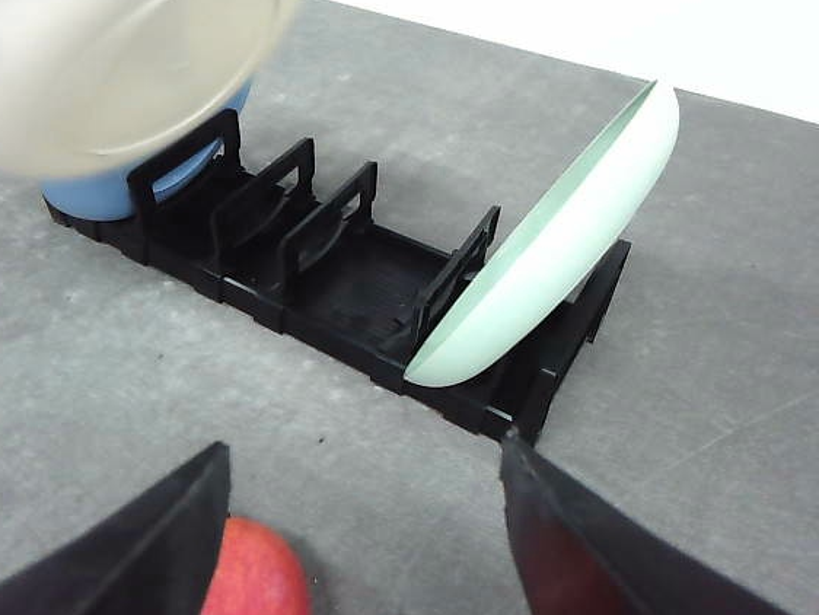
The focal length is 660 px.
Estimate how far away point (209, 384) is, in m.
0.41
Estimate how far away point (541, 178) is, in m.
0.56
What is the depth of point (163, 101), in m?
0.35
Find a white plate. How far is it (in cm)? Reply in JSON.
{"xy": [577, 219], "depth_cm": 25.9}
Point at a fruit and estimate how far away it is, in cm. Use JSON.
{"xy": [257, 605], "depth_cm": 25.2}
